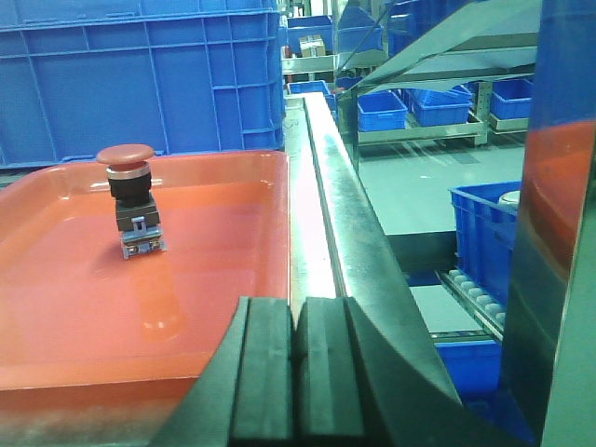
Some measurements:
Question: Figure out whether the point at [72, 78] or the point at [29, 432] is nearer the camera.
Answer: point at [29, 432]

Question: From the camera's point of view, which is nearer: the point at [280, 363] or the point at [55, 321]?
Answer: point at [280, 363]

Question: Tell which is farther away: the point at [314, 427] or the point at [205, 275].
Answer: point at [205, 275]

